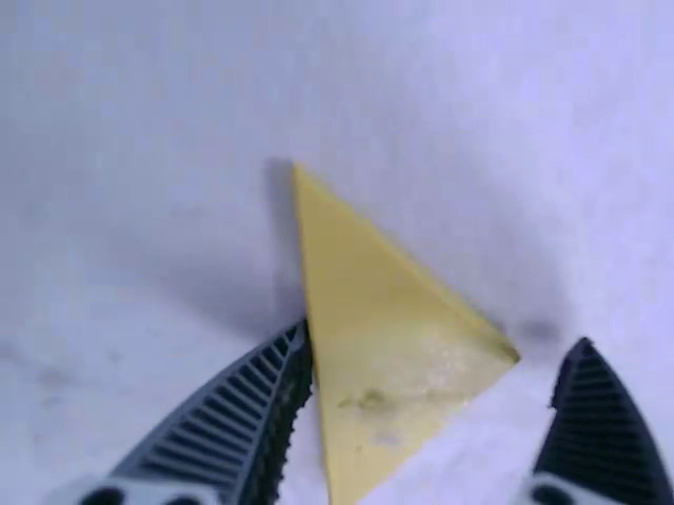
farther of pixel (191, 332) and pixel (541, 94)	Pixel (191, 332).
pixel (666, 234) distance from lens	10.8 cm.
measured depth of pixel (476, 247)	10.9 cm.
